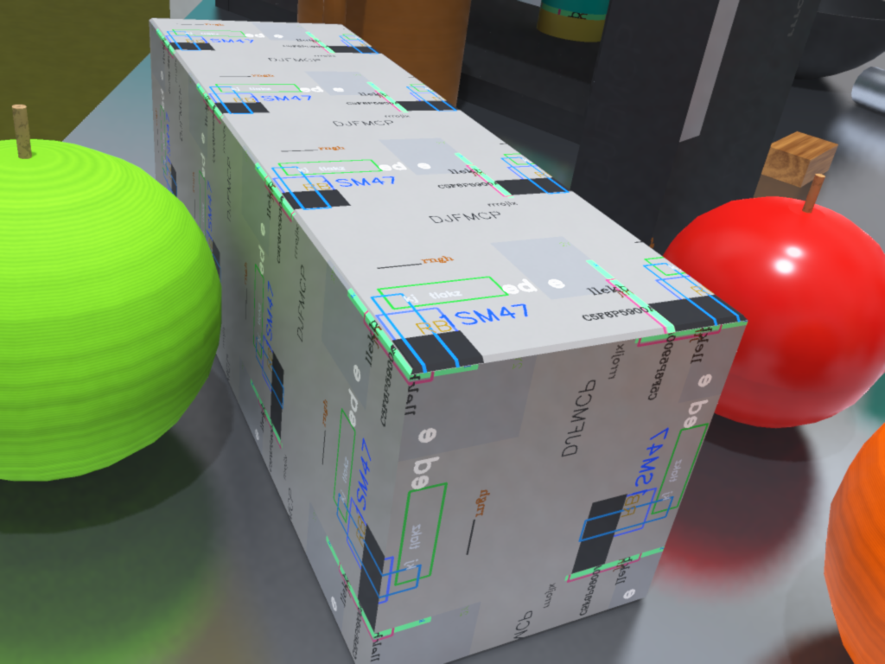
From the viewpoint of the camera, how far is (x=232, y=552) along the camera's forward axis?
0.182 m

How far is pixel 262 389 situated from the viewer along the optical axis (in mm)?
200

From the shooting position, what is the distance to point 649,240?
0.298m

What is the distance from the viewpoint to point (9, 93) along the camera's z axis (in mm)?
2632

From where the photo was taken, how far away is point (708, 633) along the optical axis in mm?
181

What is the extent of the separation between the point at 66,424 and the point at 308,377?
47 millimetres

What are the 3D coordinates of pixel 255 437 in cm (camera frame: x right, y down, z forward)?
(-4.6, 2.6, 21.2)

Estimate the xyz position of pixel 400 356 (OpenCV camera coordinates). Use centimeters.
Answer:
(-0.6, 0.4, 12.5)

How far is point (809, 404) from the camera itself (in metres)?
0.222

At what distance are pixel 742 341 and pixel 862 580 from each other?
3.10 inches

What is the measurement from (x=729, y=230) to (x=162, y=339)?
0.145m

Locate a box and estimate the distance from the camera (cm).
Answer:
[432, 341], 12.8 cm

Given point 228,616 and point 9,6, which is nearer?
point 228,616

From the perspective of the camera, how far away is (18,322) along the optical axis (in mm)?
153

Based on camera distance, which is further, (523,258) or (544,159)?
(544,159)

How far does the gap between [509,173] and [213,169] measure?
7.6cm

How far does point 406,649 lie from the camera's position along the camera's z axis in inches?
6.17

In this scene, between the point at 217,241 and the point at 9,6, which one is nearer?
the point at 217,241
